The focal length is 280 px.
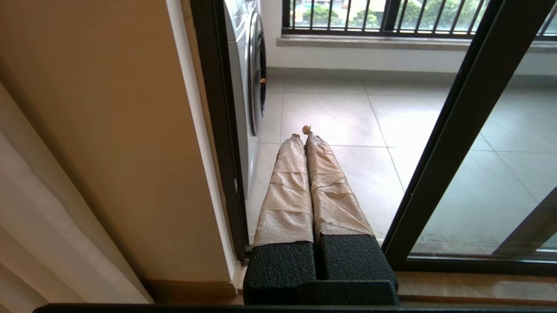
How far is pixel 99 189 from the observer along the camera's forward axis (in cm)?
61.1

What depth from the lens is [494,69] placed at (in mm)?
505

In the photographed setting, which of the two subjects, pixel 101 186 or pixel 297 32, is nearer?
pixel 101 186

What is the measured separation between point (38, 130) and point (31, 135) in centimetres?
6.2

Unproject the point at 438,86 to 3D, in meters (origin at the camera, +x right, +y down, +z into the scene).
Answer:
(1.120, -0.514, 1.940)

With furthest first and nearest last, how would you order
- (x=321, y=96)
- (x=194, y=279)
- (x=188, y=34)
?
(x=321, y=96) > (x=194, y=279) > (x=188, y=34)

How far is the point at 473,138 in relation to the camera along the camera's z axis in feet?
1.987

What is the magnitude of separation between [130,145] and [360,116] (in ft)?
4.782

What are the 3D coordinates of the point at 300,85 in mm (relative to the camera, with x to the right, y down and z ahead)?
(163, -532, 2004)

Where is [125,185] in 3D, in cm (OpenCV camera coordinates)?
(-32.7, 5.4, 60.5)

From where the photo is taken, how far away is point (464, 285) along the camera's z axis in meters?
0.935

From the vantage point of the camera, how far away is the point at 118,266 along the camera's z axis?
2.242 ft

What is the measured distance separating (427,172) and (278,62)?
64.44 inches

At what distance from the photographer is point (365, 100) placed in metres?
1.854

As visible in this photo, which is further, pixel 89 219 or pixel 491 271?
pixel 491 271

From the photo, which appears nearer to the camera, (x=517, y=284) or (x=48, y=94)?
(x=48, y=94)

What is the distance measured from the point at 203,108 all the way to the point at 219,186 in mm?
222

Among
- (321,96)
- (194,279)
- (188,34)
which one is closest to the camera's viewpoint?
(188,34)

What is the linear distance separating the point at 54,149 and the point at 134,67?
256mm

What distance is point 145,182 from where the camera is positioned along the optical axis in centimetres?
60.0

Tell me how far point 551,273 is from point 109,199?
1.385m

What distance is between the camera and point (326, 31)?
2.012 metres

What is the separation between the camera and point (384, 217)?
120.4 cm
